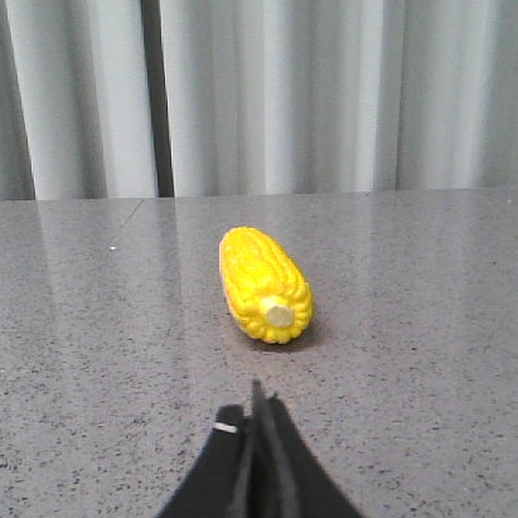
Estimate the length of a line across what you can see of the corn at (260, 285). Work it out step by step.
Physical size ≈ 5.0 cm
Edge pixels: (229, 307), (294, 263)
Apparent size = sqrt((294 - 229)^2 + (307 - 263)^2) = 78 px
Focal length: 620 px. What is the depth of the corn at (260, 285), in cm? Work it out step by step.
Depth = focal length * physical size / apparent size = 620 * 5.0 / 78 = 39.7 cm
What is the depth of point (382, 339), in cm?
38.1
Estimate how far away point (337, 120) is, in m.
0.73
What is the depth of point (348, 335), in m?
0.39
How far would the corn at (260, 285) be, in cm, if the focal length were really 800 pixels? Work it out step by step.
Depth = focal length * physical size / apparent size = 800 * 5.0 / 78 = 51.3 cm
